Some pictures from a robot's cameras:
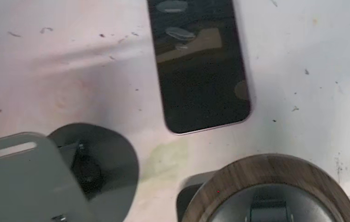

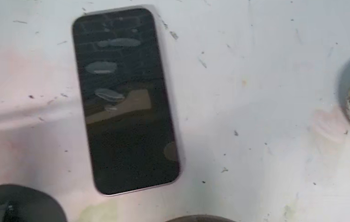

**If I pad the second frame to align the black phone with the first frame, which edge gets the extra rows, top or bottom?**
Bottom

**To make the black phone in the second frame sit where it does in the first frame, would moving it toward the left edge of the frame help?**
No

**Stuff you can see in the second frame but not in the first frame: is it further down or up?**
Up

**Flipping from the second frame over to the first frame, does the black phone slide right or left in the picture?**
Right

